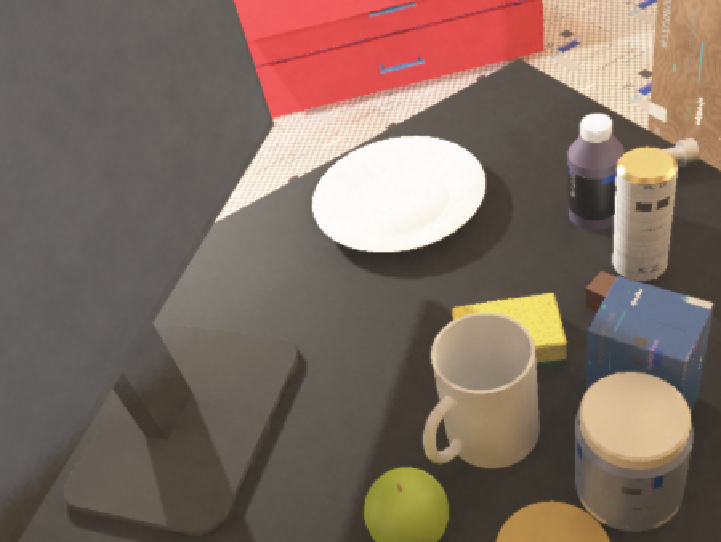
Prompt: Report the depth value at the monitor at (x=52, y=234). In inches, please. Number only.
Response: 23.4

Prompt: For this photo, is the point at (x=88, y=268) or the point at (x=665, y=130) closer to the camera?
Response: point at (x=88, y=268)

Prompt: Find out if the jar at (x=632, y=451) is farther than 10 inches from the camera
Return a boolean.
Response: true

